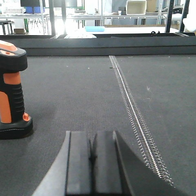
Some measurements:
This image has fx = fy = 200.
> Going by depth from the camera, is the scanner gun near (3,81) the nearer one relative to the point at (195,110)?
yes
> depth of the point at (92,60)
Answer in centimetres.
about 88.7 centimetres
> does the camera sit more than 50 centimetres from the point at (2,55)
no
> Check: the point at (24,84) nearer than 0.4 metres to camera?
no
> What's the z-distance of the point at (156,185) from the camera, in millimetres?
about 73 millimetres
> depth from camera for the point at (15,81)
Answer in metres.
about 0.341 metres
